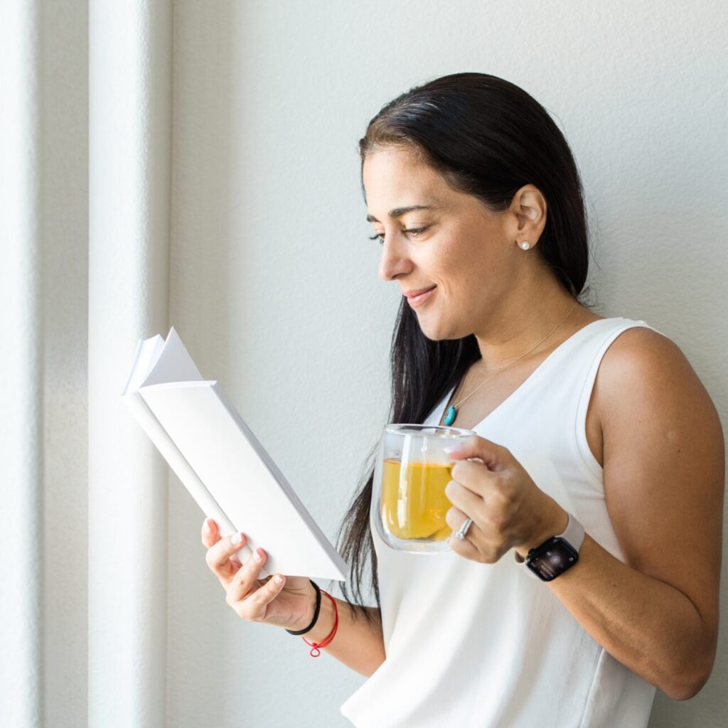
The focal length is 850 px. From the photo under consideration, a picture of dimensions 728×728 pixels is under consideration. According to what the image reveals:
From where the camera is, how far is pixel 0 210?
3.76 feet

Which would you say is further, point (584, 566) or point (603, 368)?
point (603, 368)

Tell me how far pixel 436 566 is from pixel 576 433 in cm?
27

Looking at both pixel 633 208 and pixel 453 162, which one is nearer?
pixel 453 162

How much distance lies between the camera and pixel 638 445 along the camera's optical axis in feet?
3.27

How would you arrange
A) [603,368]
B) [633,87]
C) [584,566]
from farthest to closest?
[633,87]
[603,368]
[584,566]

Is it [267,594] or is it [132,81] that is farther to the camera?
[132,81]

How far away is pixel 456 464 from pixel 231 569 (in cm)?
43

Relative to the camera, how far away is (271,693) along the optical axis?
1.57m

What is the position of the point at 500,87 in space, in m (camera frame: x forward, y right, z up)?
(1.16, 0.19, 0.38)

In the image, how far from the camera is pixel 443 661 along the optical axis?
1.13 metres

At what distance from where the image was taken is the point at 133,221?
54.7 inches

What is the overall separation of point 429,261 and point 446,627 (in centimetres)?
49

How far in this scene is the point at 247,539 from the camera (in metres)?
1.03

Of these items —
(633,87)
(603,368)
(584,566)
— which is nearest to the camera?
(584,566)

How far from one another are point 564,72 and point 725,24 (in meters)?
0.25

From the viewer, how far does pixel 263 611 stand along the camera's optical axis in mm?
1140

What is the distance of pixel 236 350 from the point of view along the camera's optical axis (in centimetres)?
156

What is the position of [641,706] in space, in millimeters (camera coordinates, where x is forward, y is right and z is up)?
(1114, 363, -447)

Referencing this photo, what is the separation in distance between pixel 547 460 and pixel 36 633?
72 cm

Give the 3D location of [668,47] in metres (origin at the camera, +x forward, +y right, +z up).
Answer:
(1.34, 0.48, 0.50)

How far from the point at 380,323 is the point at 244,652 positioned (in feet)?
2.17

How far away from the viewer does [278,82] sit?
1.52 meters
